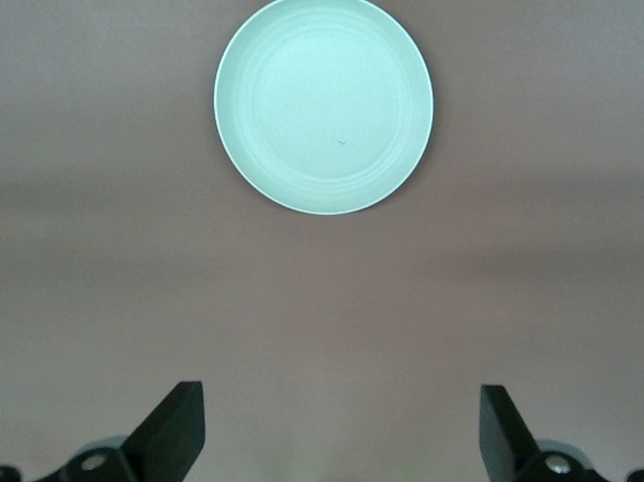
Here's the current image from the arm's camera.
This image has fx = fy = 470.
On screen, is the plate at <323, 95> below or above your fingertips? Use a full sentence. In the picture, the plate at <323, 95> is above the fingertips.
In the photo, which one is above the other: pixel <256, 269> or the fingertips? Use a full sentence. Pixel <256, 269> appears above the fingertips in the photo.
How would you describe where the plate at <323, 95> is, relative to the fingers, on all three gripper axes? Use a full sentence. The TCP reaches the plate at <323, 95> after a tool-frame translation of 4.3 centimetres to the left, 15.7 centimetres up and 35.6 centimetres forward.
